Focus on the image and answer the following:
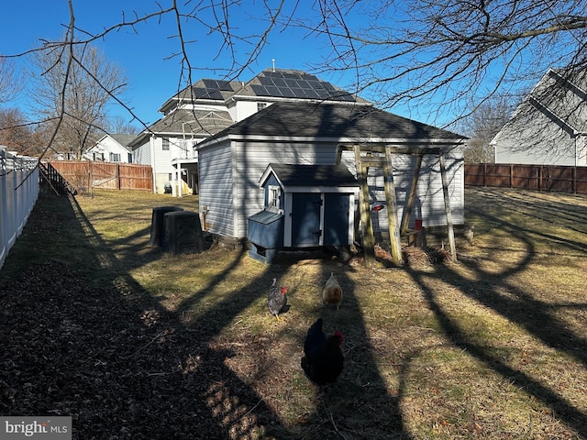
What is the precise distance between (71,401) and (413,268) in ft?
27.1

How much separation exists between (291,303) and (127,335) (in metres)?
2.81

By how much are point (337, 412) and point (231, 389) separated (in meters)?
1.12

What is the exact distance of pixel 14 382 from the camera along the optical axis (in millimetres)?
3902

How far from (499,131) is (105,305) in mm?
7749

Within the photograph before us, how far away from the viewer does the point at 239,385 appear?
4809mm

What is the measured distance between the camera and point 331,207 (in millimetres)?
11000

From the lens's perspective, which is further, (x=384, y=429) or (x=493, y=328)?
(x=493, y=328)

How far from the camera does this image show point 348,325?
6.73 m

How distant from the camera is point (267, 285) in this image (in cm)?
908

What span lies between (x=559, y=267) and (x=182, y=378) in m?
9.59

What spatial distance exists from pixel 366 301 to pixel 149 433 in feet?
16.1

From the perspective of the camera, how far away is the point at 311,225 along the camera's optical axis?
10.9m

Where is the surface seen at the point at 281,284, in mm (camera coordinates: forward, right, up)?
(9195, -249, -1301)

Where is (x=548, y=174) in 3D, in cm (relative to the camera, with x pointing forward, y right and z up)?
(2816, 1568, 280)

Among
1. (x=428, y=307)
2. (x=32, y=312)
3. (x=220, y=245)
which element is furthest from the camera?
(x=220, y=245)

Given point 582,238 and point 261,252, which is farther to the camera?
point 582,238

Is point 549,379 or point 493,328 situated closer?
point 549,379

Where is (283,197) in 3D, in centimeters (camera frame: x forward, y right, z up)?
(1077, -23, 53)

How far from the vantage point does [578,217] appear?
18.2m

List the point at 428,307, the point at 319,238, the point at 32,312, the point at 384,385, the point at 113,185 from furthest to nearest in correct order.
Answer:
the point at 113,185 → the point at 319,238 → the point at 428,307 → the point at 32,312 → the point at 384,385

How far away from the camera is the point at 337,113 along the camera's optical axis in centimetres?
1461

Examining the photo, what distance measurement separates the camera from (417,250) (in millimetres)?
11875
